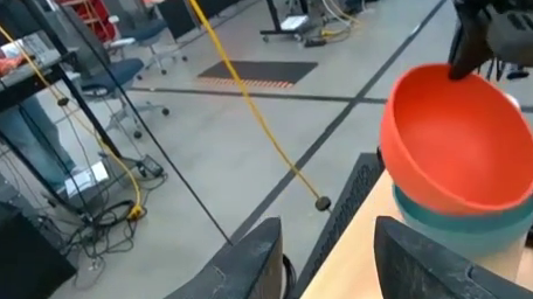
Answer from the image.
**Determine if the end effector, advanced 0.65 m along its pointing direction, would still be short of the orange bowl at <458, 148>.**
No

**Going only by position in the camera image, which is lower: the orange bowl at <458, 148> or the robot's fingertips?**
The robot's fingertips

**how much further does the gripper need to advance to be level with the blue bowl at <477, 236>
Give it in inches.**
~8.3 in

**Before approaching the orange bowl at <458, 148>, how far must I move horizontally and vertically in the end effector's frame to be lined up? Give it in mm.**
Right 149 mm, down 52 mm

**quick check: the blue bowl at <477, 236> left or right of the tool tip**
Right

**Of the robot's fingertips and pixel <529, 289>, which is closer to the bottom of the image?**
Pixel <529, 289>

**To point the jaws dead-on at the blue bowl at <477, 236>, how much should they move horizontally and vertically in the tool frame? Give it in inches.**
Right 6.0 in, down 4.7 in

